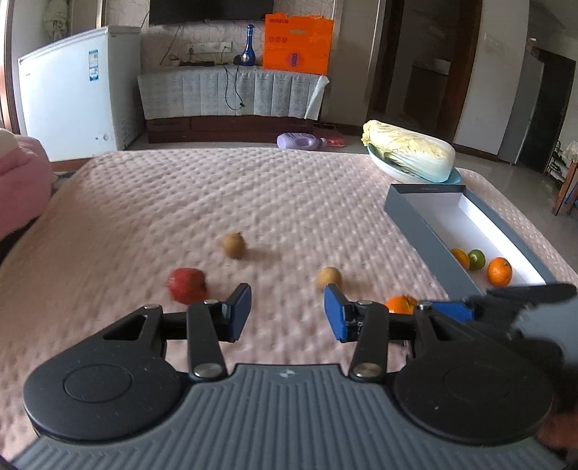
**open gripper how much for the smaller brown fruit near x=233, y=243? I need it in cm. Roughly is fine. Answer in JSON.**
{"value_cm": 2}

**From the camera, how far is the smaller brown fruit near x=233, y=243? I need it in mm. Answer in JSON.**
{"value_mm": 270}

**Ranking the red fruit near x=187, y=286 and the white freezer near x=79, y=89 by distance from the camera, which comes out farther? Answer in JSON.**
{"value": "white freezer"}

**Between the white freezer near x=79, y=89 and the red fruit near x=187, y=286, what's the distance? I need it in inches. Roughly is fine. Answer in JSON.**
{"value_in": 68}

